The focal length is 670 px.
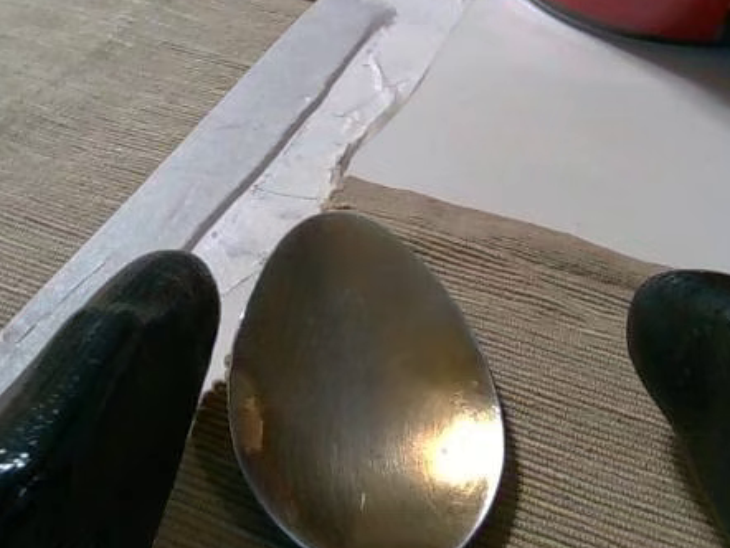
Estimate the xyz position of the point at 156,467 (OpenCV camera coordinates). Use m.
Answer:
(-0.024, 0.023, 0.078)

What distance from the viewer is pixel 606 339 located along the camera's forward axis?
4.85 inches

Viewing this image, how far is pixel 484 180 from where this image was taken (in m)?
0.158

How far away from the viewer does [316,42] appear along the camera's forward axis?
201 millimetres

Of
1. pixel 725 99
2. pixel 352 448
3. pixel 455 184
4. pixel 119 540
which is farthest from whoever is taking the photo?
pixel 725 99

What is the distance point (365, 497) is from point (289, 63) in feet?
0.444

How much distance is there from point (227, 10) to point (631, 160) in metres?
0.133

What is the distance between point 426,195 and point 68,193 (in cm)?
7.8

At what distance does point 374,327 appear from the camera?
0.113m

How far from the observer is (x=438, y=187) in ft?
0.509

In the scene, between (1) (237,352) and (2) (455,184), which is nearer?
(1) (237,352)

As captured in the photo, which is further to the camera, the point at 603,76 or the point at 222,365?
the point at 603,76

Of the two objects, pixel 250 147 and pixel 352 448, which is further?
pixel 250 147

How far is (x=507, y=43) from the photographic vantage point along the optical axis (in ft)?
0.694

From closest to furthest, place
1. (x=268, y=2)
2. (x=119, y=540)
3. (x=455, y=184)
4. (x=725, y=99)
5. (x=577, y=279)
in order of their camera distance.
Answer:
(x=119, y=540) → (x=577, y=279) → (x=455, y=184) → (x=725, y=99) → (x=268, y=2)

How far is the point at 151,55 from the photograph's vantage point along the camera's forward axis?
18.8 cm

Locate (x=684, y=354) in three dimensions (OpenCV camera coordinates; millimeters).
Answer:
(43, 11, 89)

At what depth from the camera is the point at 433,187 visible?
0.155 meters

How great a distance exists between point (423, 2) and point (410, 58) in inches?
1.67

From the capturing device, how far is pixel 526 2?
0.770 ft

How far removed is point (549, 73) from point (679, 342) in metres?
0.132

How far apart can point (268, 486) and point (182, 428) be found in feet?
0.054

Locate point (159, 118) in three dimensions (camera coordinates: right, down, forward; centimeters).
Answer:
(-5.2, -3.9, 16.6)
